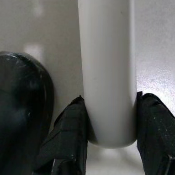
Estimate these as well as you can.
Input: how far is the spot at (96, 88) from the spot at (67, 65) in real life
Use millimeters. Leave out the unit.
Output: 76
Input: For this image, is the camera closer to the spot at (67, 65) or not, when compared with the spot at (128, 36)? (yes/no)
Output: No.
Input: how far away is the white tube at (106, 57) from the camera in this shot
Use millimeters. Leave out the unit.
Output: 77
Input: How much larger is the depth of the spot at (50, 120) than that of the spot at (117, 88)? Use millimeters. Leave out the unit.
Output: 77
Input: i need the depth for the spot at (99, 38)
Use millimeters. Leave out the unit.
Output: 77
